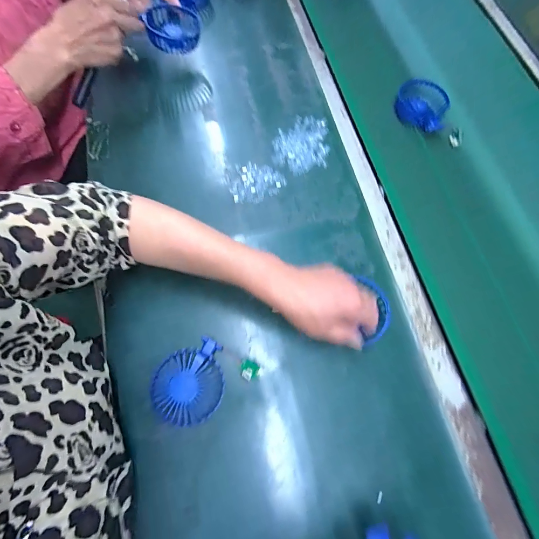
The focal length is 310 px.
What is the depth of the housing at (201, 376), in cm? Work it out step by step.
Endpoints: (171, 424), (250, 358)
Actual size ≈ 12.4 cm
Apparent size = √((250 − 171)² + (424 − 358)²) = 103 px
Distance = focal length × actual size ÷ apparent size = 310 × 12.4 ÷ 103 = 37.3 cm
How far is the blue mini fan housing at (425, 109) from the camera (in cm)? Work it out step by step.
Endpoints: (396, 94), (445, 115)
Actual size ≈ 9.5 cm
Apparent size = √((445 − 396)² + (115 − 94)²) = 53 px
Distance = focal length × actual size ÷ apparent size = 310 × 9.5 ÷ 53 = 55.6 cm
